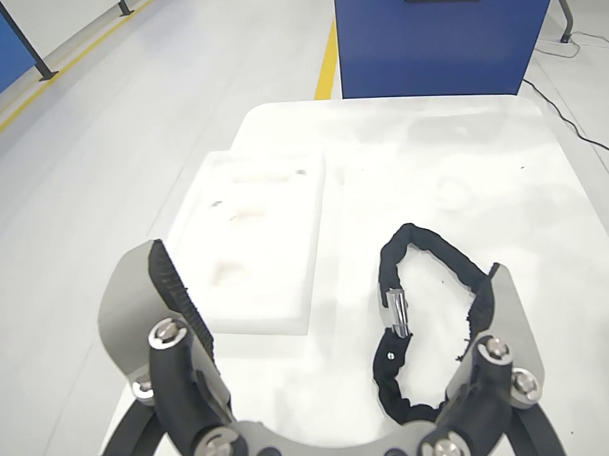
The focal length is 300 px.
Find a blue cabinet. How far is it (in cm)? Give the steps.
Pixel: (441, 21)
Edges: (335, 8), (549, 3)
Size in the image = √((549 − 335)² + (8 − 3)²) = 214 px
True size ≈ 40.1 cm
Depth = focal length × true size ÷ size in the image = 300 × 40.1 ÷ 214 = 56.2 cm
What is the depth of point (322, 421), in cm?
29.7
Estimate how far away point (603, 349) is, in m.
0.309
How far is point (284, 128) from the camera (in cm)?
60.3
